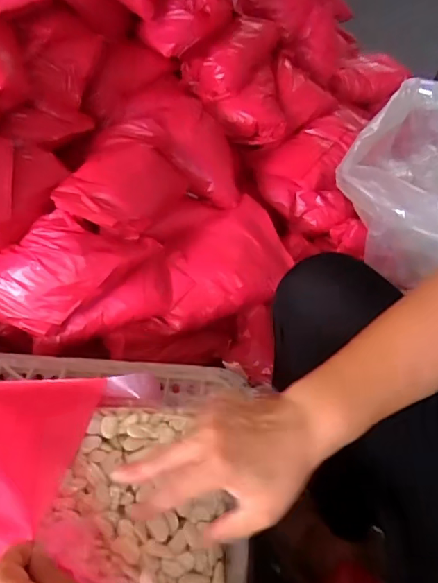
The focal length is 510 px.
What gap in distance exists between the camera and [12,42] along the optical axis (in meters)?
0.637

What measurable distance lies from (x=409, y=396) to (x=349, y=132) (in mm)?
587

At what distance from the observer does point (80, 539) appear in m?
0.414

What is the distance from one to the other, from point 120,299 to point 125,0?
0.443 meters

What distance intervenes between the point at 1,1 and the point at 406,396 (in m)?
0.649

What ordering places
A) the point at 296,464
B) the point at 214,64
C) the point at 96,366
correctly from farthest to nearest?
1. the point at 214,64
2. the point at 96,366
3. the point at 296,464

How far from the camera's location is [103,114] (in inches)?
30.37

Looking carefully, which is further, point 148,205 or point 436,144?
point 436,144

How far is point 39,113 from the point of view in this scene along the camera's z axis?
2.220 feet

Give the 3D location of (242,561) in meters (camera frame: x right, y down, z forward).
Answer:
(0.020, 0.228, 0.440)

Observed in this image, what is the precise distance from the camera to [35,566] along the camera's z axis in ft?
1.118

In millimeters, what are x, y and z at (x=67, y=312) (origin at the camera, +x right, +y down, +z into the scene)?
(-185, 26, 626)

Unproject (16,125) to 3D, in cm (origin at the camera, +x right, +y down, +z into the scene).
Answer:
(-26.1, -21.4, 65.1)

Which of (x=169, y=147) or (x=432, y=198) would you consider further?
(x=169, y=147)

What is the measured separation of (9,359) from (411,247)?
54.5 cm

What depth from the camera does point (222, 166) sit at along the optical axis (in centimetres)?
78.0

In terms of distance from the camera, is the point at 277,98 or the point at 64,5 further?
the point at 277,98

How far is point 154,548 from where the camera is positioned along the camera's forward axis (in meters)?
0.407

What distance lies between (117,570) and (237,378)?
23.5cm

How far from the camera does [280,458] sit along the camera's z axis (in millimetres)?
369

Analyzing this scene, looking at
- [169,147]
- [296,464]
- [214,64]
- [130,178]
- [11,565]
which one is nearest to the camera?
[11,565]

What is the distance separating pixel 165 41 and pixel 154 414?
0.581m

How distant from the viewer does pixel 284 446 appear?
0.372m
